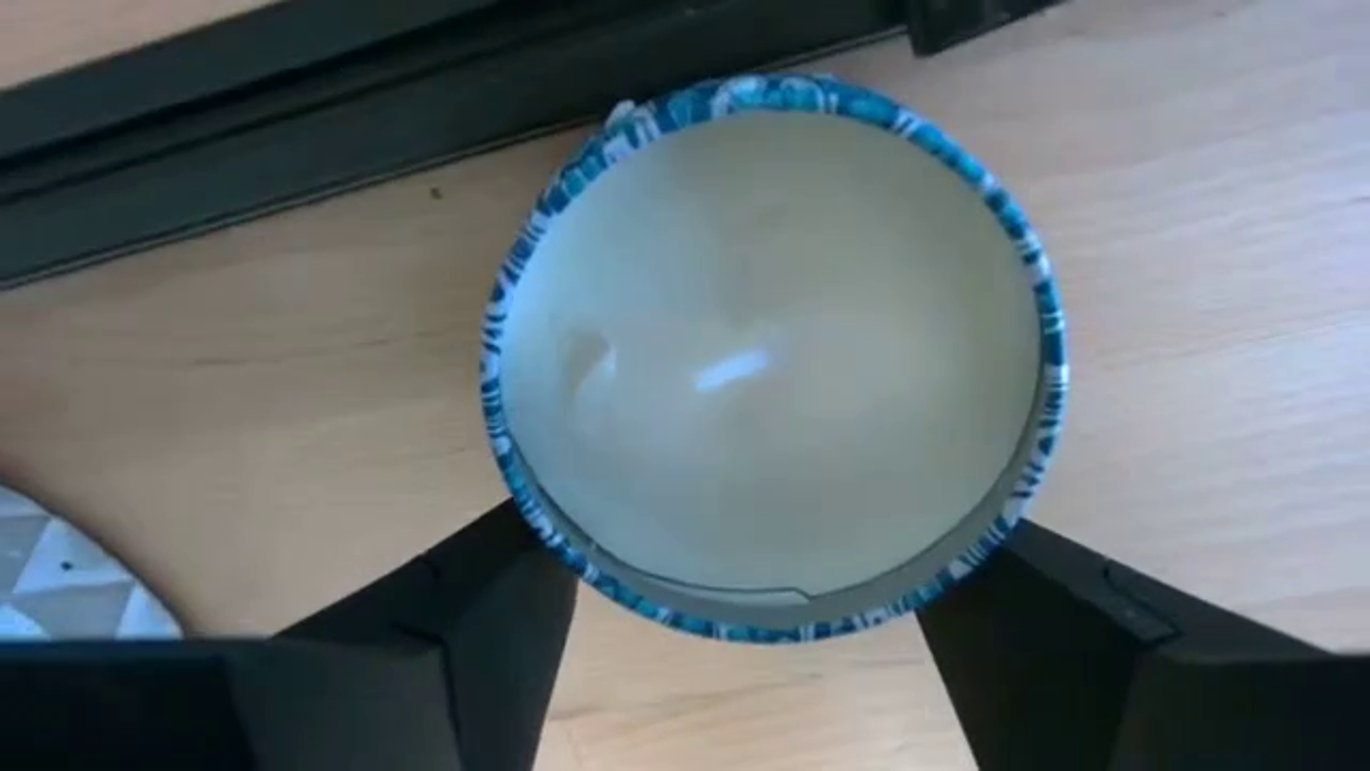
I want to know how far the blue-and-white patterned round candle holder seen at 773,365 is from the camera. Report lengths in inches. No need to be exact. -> 3 in.
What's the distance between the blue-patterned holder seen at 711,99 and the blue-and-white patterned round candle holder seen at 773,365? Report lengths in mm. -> 29 mm.
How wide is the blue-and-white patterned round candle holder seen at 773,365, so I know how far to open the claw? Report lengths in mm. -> 59 mm.
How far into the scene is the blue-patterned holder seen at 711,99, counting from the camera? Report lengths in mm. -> 63 mm.
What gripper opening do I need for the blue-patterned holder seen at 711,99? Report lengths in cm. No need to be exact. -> 6 cm.
